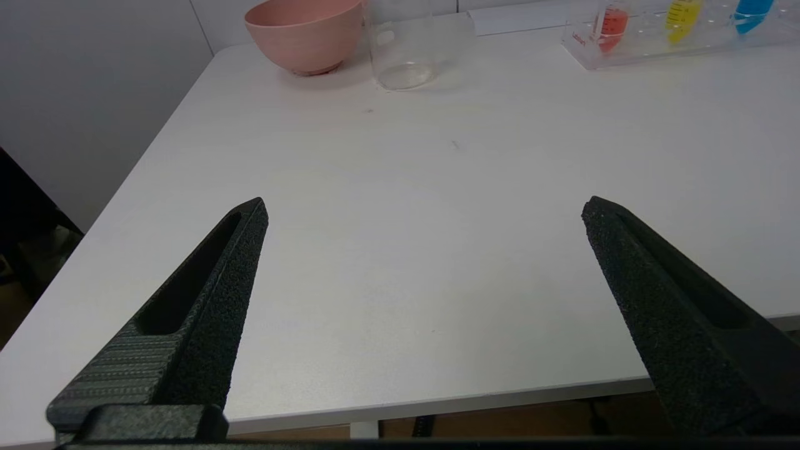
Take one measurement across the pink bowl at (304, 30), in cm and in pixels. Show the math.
Actual size ≈ 12.6 cm
Edges: (253, 37), (359, 37)
Size in the image = 359 − 253 = 106 px
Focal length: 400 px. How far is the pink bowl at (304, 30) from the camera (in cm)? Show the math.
Depth = focal length × actual size / size in the image = 400 × 12.6 / 106 = 47.5 cm
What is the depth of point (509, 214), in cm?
29.7
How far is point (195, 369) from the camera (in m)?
0.076
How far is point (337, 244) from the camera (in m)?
0.297
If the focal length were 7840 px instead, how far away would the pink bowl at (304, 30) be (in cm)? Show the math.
Depth = focal length × actual size / size in the image = 7840 × 12.6 / 106 = 931.9 cm
